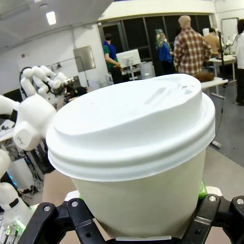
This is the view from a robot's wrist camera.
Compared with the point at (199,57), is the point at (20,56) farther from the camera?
Yep.
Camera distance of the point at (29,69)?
1.86 m.
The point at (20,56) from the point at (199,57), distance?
5.34 m.
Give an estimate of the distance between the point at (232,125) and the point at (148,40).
4.48 m.
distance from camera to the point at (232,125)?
2.66 m.
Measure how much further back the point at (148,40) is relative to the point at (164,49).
1.90 m.
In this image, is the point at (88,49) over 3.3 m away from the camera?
Yep.
